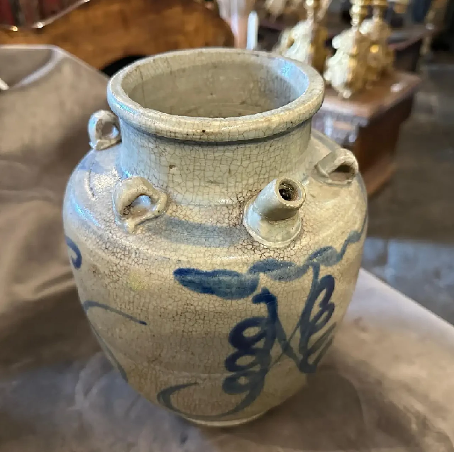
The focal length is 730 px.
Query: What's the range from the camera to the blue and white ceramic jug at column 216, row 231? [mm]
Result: 449
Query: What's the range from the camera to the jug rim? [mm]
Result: 431
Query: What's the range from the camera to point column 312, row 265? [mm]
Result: 458
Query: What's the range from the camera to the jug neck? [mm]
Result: 450
